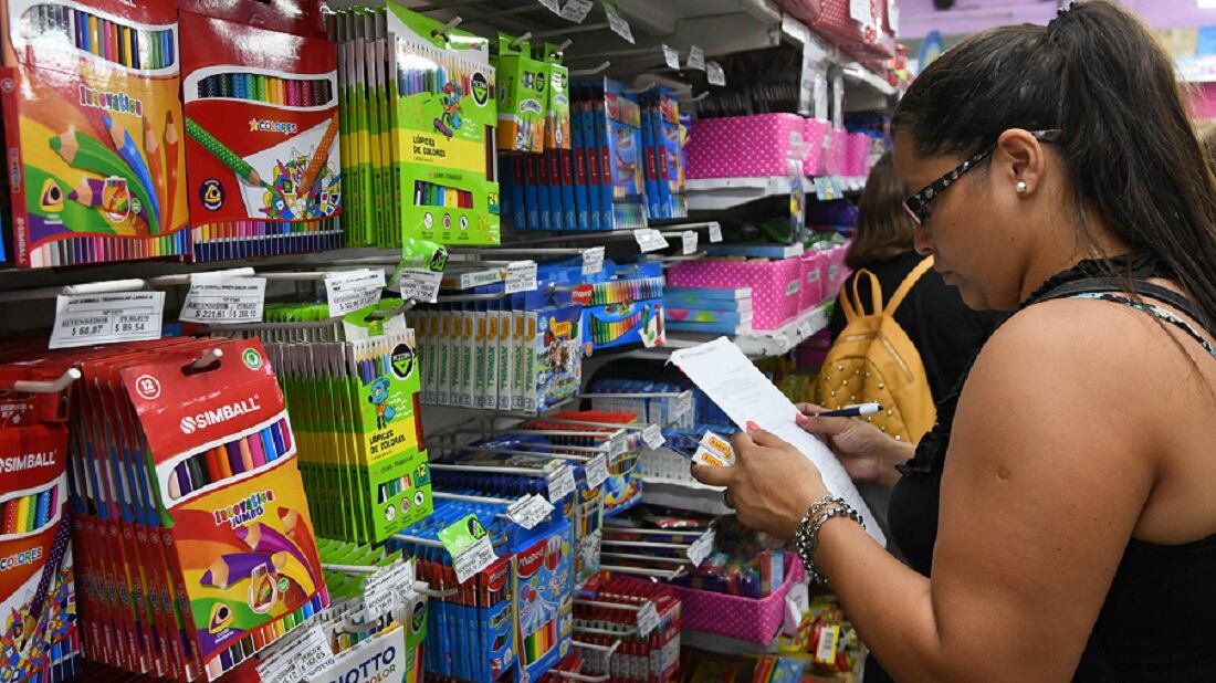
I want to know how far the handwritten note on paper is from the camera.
Approx. 49.9 inches
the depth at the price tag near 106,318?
Approx. 35.5 inches
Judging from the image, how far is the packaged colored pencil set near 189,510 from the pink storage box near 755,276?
Approx. 47.6 inches
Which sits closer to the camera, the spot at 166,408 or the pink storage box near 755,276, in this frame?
The spot at 166,408
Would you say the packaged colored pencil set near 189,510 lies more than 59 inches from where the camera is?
No
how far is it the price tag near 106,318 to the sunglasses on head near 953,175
Approx. 25.3 inches
